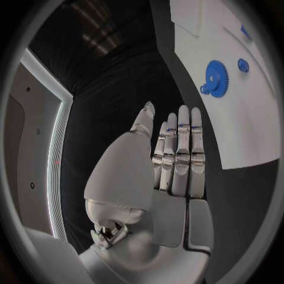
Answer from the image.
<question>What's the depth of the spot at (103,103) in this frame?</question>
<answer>95.9cm</answer>
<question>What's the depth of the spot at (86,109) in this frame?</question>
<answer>103.9cm</answer>
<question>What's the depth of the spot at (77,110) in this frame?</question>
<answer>110.2cm</answer>
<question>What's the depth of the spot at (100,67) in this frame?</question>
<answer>100.8cm</answer>
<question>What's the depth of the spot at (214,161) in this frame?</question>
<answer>19.5cm</answer>
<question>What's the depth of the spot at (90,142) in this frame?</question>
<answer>91.5cm</answer>
